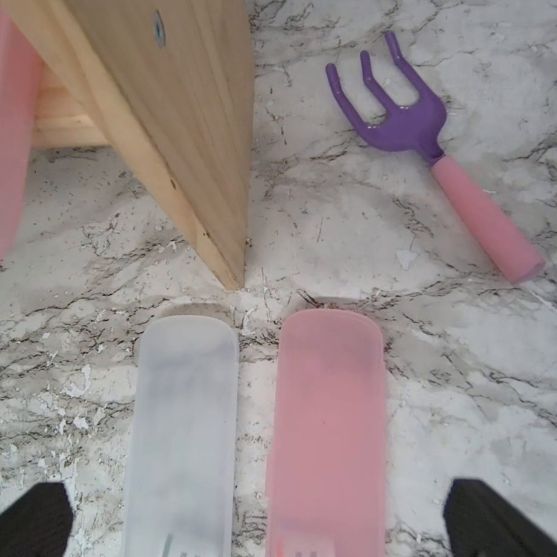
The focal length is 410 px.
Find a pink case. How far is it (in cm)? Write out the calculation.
Position in the image: (325, 462)
Opposite edges: (267, 475), (385, 478)
Size in pixels = sqrt((385 - 267)^2 + (478 - 475)^2) = 118 px
Actual size: about 7.7 cm
Depth = focal length * actual size / size in pixels = 410 * 7.7 / 118 = 26.8 cm
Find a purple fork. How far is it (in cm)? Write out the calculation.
Position in the image: (410, 129)
Opposite edges: (361, 63), (517, 284)
Size in pixels = sqrt((517 - 361)^2 + (284 - 63)^2) = 271 px
Actual size: about 20.7 cm
Depth = focal length * actual size / size in pixels = 410 * 20.7 / 271 = 31.3 cm
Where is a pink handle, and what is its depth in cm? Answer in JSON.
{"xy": [511, 250], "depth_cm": 28.7}
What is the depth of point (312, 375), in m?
0.28
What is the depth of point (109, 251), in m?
0.35
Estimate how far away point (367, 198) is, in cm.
33.1
